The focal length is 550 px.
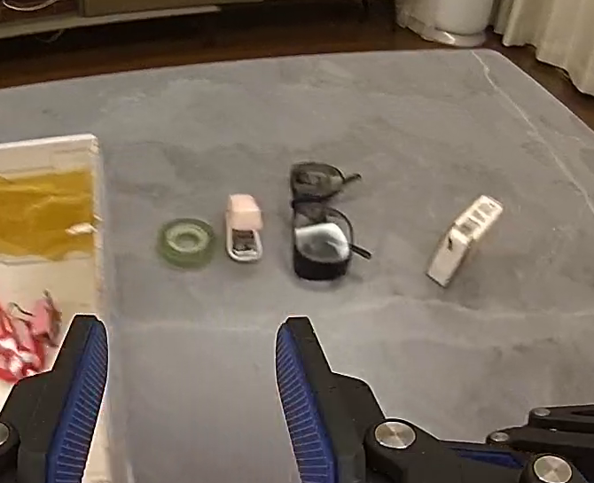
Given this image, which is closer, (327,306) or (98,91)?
(327,306)

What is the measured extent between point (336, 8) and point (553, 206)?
1686mm

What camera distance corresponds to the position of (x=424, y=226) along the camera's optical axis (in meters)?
0.520

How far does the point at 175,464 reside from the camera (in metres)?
0.324

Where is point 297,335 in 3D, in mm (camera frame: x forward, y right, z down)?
(115, 0, 20)

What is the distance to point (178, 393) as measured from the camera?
1.189ft

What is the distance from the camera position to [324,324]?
42.3 centimetres

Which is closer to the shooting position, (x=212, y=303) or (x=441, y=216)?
(x=212, y=303)

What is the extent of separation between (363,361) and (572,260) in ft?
0.875

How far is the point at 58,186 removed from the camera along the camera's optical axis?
372mm

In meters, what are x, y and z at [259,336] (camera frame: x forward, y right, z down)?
(0.406, -0.027, 0.071)

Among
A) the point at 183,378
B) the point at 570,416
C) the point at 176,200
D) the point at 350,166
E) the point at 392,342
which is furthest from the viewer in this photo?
the point at 350,166

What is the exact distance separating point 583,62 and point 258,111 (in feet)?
5.578

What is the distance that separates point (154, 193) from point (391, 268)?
231 millimetres

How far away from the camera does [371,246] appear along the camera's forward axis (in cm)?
49.1

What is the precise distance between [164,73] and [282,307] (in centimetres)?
40.3

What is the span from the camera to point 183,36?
5.634ft

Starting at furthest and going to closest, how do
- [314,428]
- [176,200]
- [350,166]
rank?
[350,166], [176,200], [314,428]

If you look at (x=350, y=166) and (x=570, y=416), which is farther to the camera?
(x=350, y=166)

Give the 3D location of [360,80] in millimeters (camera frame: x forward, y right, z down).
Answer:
(718, 91, -216)

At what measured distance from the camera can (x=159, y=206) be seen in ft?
1.611

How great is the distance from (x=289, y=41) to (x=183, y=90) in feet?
4.124

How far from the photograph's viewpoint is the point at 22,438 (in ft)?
0.245
